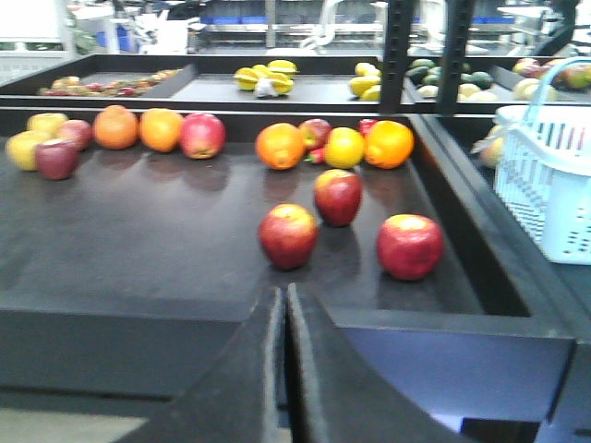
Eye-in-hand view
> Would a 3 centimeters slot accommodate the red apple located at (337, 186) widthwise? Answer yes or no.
No
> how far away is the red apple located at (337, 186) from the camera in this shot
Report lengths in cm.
66.4 centimeters
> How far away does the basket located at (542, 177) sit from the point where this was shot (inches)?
23.3 inches
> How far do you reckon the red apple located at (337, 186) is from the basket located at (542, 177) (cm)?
26.5 centimeters
